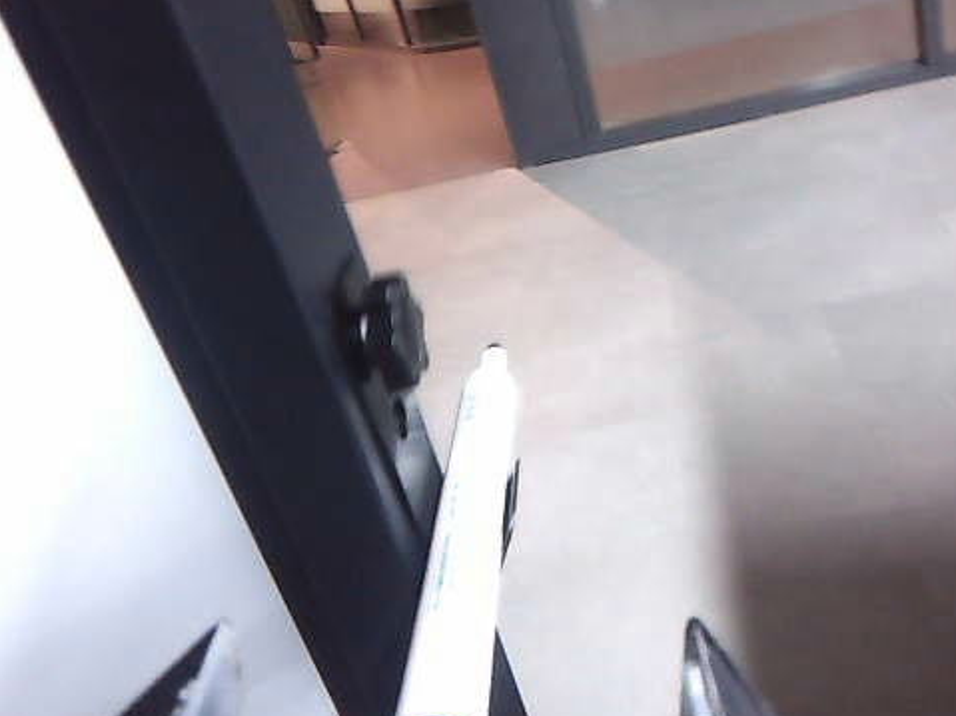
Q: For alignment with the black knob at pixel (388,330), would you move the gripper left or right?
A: Left.
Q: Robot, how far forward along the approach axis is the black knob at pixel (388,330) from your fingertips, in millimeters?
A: 82 millimeters.
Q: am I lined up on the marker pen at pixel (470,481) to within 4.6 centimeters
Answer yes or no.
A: No.
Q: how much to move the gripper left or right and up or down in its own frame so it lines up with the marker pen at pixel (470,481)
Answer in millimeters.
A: Left: 11 millimeters, down: 64 millimeters.
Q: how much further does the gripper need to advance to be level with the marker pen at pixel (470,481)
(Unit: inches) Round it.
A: 3 inches.
